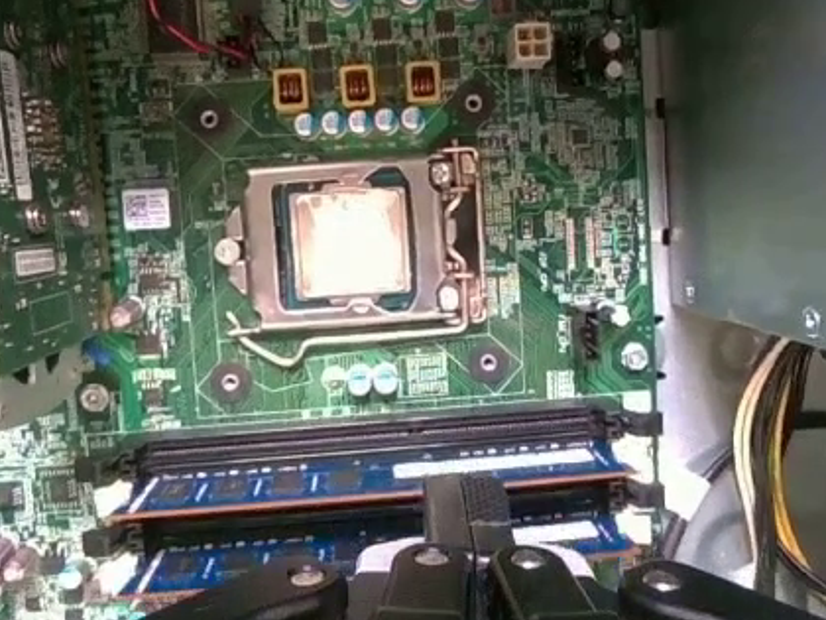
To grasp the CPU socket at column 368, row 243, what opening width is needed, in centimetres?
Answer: 5.1 centimetres.
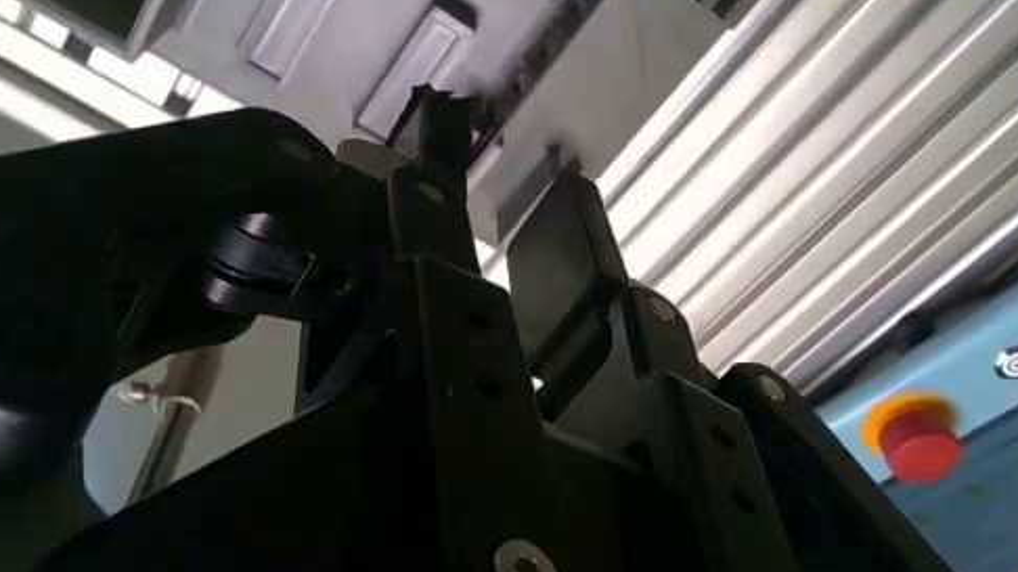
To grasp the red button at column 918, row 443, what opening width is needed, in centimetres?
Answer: 2.6 centimetres.
